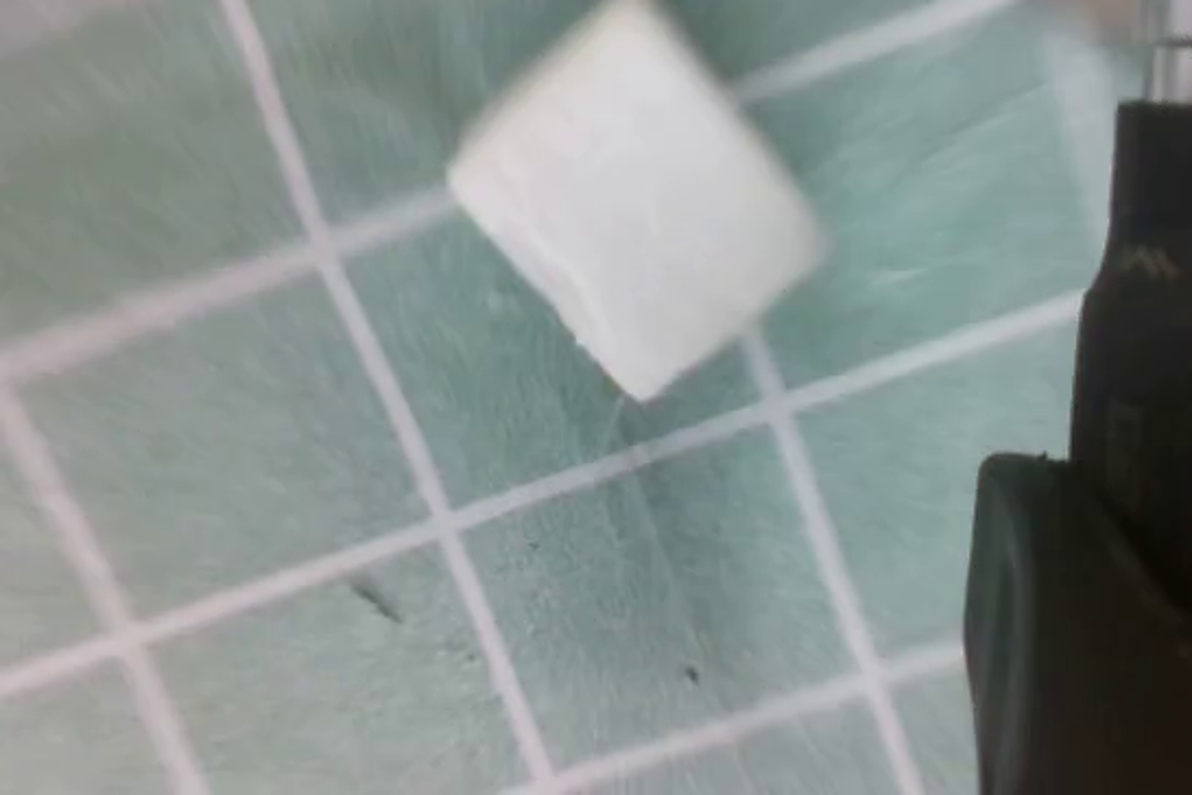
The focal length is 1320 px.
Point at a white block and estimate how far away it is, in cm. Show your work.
Location: (634, 217)
Edges: (531, 67), (750, 324)
Apparent size = √((750 - 531)² + (324 - 67)²) = 338 px
Actual size ≈ 3.5 cm
Distance from the camera = focal length × actual size / apparent size = 1320 × 3.5 / 338 = 13.7 cm
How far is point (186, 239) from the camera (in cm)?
17.8
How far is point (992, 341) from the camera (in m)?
0.175
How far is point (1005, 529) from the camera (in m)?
0.099
